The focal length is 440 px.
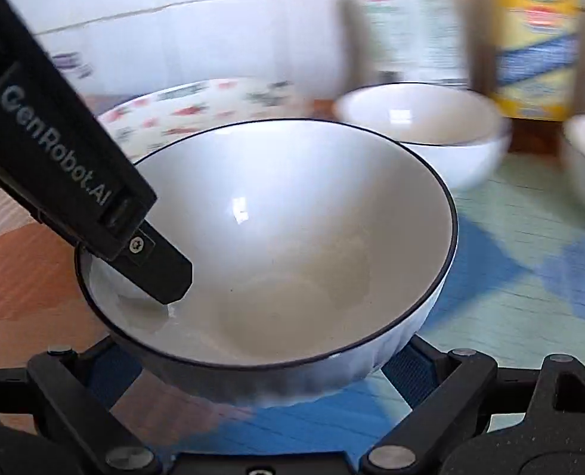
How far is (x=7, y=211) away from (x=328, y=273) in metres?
0.344

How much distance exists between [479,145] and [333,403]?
16.8cm

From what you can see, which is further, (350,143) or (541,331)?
(541,331)

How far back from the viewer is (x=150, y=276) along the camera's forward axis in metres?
0.119

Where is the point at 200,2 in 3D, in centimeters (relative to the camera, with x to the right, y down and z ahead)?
(-10.3, -27.1, 45.4)

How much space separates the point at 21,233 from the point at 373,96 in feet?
1.006

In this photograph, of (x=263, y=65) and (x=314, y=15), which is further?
(x=263, y=65)

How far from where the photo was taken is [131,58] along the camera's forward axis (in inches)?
20.97

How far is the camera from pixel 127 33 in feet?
1.675

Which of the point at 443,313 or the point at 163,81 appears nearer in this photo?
the point at 443,313

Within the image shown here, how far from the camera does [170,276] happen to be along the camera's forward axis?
0.412 feet

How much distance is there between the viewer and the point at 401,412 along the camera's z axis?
0.590 ft

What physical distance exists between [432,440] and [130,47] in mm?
588

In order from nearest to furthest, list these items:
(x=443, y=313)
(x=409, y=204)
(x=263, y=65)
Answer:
(x=409, y=204) < (x=443, y=313) < (x=263, y=65)

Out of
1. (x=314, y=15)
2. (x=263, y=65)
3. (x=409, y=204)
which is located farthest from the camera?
(x=263, y=65)

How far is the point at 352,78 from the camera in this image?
45.0 centimetres

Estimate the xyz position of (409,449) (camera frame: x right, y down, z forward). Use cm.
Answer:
(1.8, 3.2, 6.1)

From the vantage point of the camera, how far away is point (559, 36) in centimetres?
28.6

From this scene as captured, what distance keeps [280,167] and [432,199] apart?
6.5 cm

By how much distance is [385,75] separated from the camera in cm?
37.7

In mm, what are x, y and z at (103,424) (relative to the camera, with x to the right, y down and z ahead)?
(-30, 31, 64)

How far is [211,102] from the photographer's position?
416 mm
